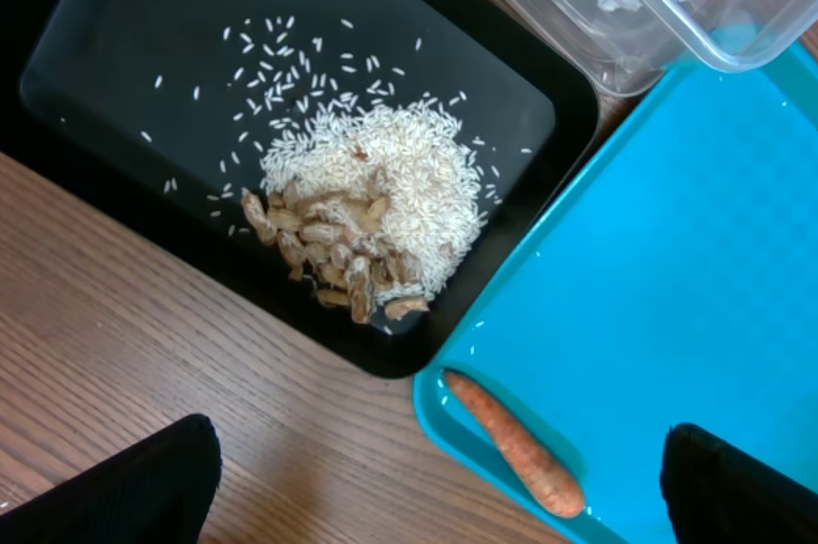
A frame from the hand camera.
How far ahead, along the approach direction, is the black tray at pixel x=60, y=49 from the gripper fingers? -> 21.1 cm
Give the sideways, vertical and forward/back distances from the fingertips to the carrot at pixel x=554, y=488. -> 6.8 cm right, then 18.5 cm down, then 14.5 cm forward
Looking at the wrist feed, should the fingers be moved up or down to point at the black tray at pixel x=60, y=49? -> up
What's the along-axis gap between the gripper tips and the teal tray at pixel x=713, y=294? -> 20.3 cm
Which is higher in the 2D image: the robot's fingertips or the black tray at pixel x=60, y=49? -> the black tray at pixel x=60, y=49
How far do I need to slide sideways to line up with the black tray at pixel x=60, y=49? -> 19.7 cm left
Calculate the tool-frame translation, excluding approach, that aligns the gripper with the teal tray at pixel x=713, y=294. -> 16.9 cm right, then 8.3 cm down
